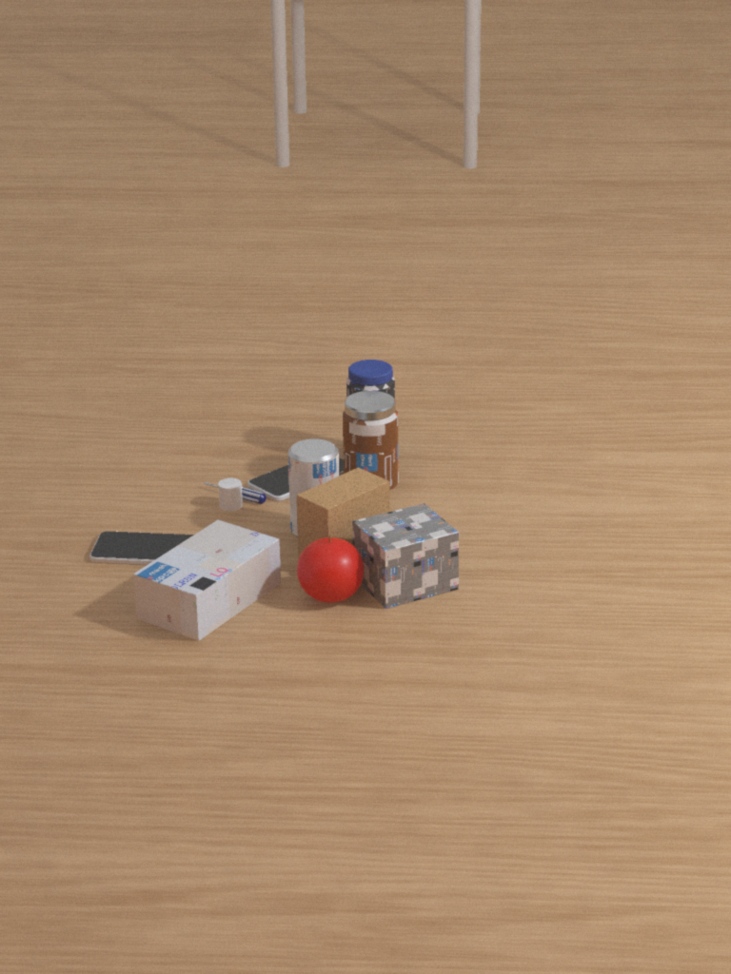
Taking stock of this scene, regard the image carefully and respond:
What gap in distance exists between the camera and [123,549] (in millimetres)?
2642

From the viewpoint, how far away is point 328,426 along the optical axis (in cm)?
299.1

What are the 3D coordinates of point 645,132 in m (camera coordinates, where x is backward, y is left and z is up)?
(-4.281, -0.593, 0.750)

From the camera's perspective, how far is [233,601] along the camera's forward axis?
2491mm

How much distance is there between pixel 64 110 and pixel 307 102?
54.0cm

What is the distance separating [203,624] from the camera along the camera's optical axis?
2447 millimetres

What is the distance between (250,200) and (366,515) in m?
1.463

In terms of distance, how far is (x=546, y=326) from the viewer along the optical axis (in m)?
3.326

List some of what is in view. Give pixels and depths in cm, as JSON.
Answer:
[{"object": "box", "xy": [407, 555], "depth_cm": 249.2}]

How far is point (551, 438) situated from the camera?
294.3cm

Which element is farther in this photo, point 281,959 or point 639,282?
point 639,282

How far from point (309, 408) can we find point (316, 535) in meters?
0.505

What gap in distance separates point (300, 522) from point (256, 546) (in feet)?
0.296

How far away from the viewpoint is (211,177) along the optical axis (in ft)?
13.285

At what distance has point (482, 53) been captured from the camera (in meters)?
4.872

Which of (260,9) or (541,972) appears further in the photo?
(260,9)

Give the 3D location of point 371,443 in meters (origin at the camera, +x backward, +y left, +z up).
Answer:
(-2.747, -0.008, 0.059)

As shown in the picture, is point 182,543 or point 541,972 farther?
point 182,543
